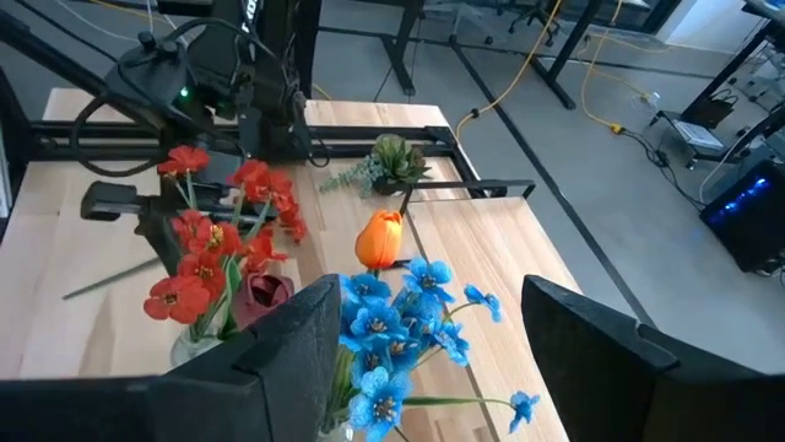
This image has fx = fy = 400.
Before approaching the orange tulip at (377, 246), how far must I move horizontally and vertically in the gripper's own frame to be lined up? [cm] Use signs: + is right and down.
(-2.8, 6.2)
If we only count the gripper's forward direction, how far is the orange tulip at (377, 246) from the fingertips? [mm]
164
